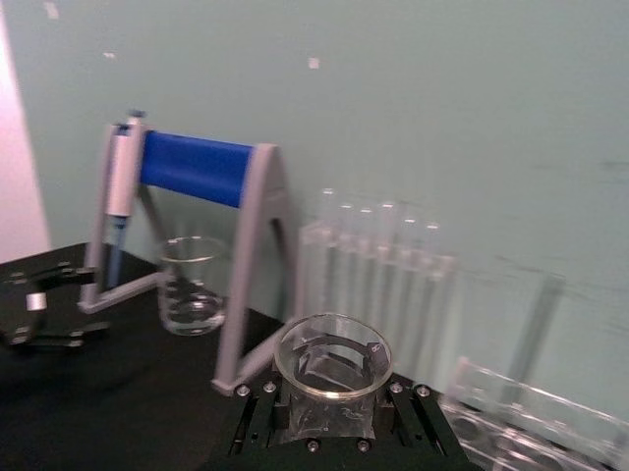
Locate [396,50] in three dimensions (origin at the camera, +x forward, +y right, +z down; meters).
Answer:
(0.382, 0.084, -0.184)

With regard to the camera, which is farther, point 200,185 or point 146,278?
point 146,278

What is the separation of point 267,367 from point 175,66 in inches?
17.63

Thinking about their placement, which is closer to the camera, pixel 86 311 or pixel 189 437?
pixel 189 437

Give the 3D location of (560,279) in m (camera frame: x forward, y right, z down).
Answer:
(0.353, 0.229, 0.040)

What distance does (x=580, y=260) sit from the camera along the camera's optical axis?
0.340m

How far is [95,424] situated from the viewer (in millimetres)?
383

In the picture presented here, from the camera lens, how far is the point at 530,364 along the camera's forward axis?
15.33 inches

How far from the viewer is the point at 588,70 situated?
0.302 meters

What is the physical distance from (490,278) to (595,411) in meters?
0.154

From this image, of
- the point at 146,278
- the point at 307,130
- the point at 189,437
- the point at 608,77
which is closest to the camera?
the point at 608,77

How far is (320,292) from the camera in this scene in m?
0.456

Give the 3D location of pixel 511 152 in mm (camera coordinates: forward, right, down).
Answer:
(348, 181, -75)

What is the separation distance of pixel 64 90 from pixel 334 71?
625 millimetres

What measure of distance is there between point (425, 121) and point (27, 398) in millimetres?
507

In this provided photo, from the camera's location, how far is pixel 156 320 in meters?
0.562

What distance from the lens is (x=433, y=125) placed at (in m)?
0.381

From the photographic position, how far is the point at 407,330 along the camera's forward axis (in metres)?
0.458

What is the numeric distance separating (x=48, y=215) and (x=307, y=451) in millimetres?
1102

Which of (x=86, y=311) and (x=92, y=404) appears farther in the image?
(x=86, y=311)

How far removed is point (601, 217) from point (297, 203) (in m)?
0.321

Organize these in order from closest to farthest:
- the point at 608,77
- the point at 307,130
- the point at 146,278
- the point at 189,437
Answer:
the point at 608,77
the point at 189,437
the point at 307,130
the point at 146,278

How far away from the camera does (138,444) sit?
0.365 m
